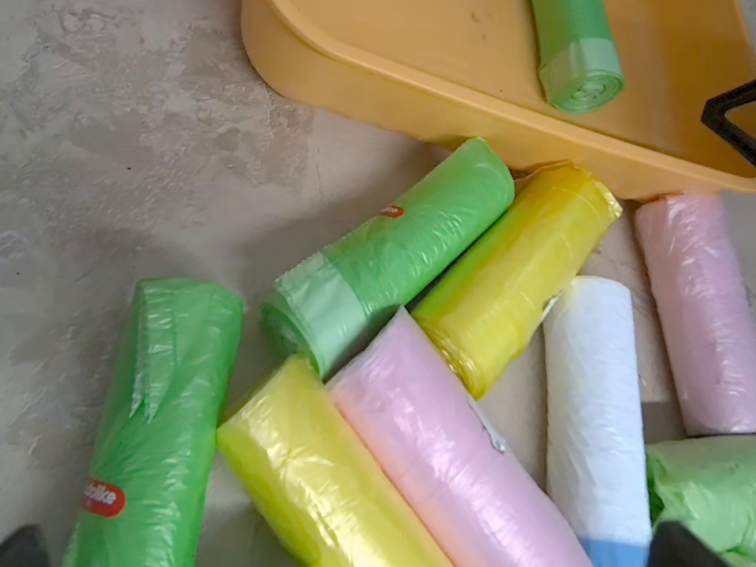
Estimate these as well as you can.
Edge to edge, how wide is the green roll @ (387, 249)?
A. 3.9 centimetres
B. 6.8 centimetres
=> A. 3.9 centimetres
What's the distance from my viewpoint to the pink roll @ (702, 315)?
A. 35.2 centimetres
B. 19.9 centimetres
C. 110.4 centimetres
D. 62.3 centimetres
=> A. 35.2 centimetres
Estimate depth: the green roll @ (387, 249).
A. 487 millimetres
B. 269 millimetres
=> B. 269 millimetres
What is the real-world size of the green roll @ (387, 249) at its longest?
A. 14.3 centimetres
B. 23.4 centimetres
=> A. 14.3 centimetres
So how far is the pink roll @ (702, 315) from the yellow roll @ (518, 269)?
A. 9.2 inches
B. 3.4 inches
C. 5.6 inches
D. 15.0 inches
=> C. 5.6 inches
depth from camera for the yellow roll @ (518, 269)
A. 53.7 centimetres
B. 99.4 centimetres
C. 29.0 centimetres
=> C. 29.0 centimetres
